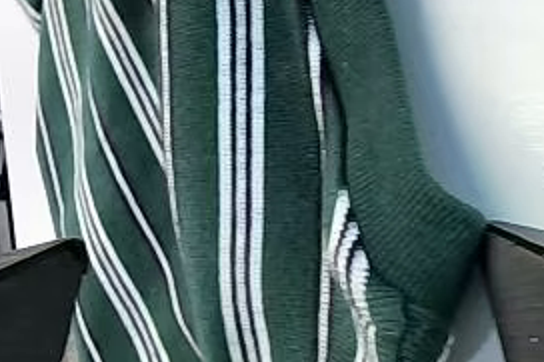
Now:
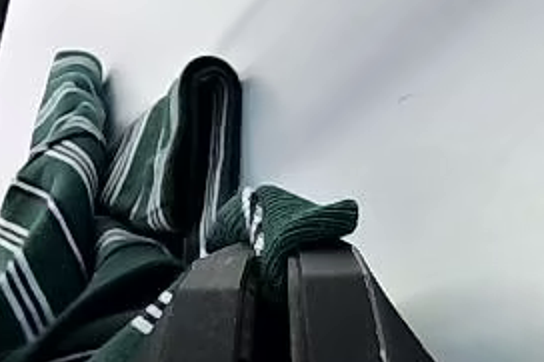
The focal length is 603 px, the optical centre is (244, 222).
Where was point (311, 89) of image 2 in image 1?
out of view
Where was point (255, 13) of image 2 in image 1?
out of view
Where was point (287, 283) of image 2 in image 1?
on the gripper
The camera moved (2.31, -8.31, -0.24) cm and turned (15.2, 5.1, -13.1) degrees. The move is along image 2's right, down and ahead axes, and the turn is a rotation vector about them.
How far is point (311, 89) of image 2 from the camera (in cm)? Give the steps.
Match in image 1: out of view, so can't triangulate
Estimated depth: about 18.4 cm
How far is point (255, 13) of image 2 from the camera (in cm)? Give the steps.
Match in image 1: out of view, so can't triangulate
Estimated depth: about 23.0 cm
